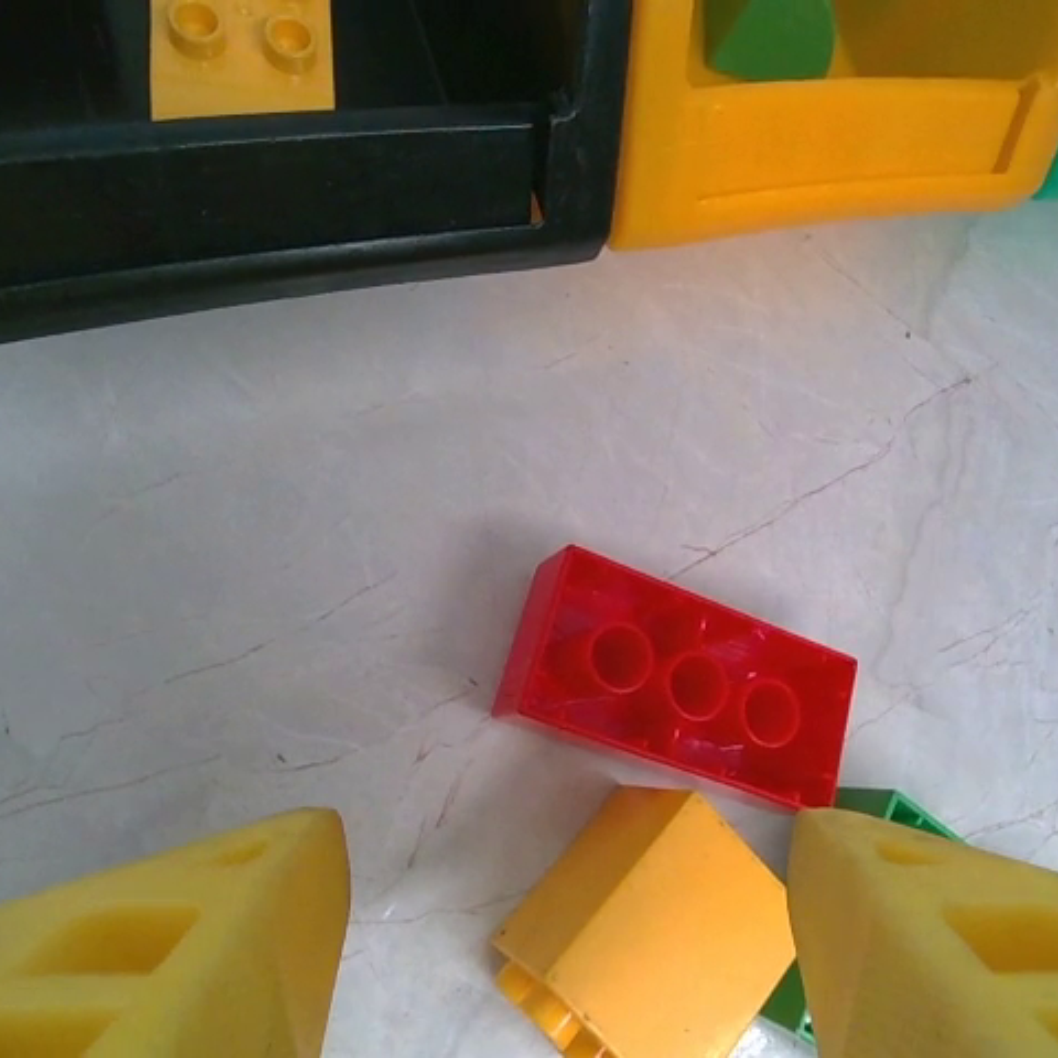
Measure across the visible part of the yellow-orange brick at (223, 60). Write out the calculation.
True span ~ 3.2 cm
Endpoints: (150, 60), (331, 60)
Span in pixels = 331 - 150 = 181 px
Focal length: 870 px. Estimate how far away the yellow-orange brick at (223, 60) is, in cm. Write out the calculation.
Distance = focal length * true span / span in pixels = 870 * 3.2 / 181 = 15.4 cm
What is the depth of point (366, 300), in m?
0.18
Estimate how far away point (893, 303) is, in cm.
22.9
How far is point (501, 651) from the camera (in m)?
0.17
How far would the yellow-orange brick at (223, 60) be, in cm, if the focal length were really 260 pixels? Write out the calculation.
Distance = focal length * true span / span in pixels = 260 * 3.2 / 181 = 4.6 cm
